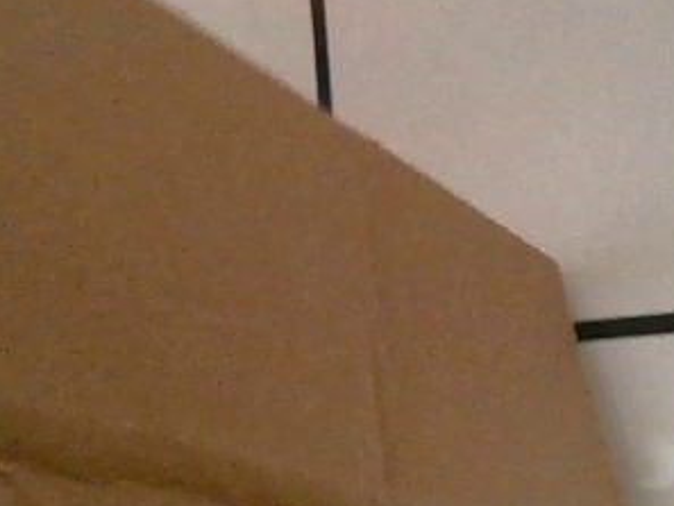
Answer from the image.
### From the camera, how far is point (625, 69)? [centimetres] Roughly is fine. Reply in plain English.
Point (625, 69) sits about 17 cm away.

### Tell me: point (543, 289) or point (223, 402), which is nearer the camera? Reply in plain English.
It looks like point (223, 402) is nearer.

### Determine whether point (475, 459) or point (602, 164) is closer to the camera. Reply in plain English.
Point (475, 459) is the nearer one.

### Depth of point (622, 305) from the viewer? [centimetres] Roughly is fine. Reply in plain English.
Close to 16 cm.

